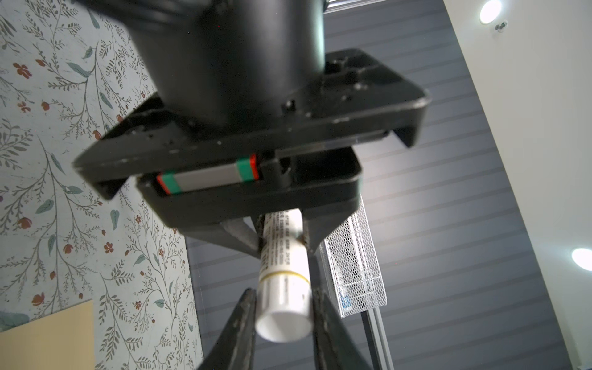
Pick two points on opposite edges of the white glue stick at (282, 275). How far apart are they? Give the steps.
Physical span ≈ 2.2 cm
Edge pixels: (259, 277), (309, 274)
Apparent span = sqrt((309 - 259)^2 + (277 - 274)^2) = 50 px
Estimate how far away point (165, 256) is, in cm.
45.3
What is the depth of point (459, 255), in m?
0.577
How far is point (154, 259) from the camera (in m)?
0.417
